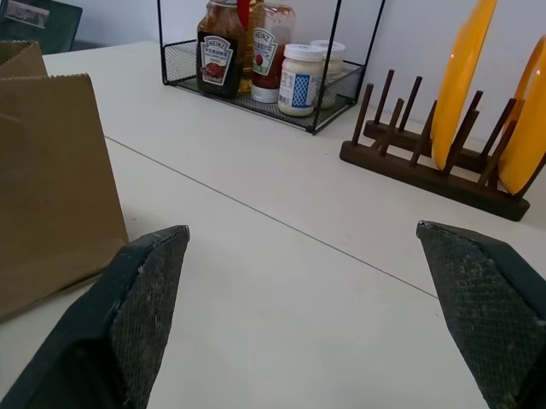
Which one is more in the foreground, point (x=335, y=132) or point (x=182, y=238)?
point (x=182, y=238)
Measure point (x=182, y=238) to point (x=497, y=205), straight line. [cm]
~37.8 centimetres
Let me check the distance from point (x=270, y=43) to point (x=16, y=122). [cm]
~43.3 centimetres
Distance of point (x=497, y=205) from the lens (cm)?
~36.1 centimetres
What is the depth separation between point (x=531, y=293) and point (x=16, y=122), the farther of the two (cm)?
~9.6 centimetres
If you measured straight from point (x=335, y=132) to point (x=420, y=290) with a ruler, what would you get (cm)?
~29.7 centimetres
Report the depth value at point (x=420, y=290). [cm]
~25.9 centimetres
